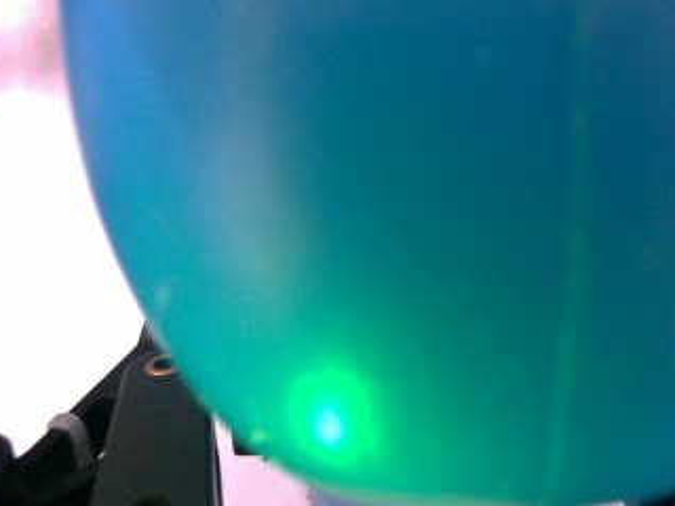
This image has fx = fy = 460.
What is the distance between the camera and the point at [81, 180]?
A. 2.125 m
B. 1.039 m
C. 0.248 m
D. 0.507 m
C

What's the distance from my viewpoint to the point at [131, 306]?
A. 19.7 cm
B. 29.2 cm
A

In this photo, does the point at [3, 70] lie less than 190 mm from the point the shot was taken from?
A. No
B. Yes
A

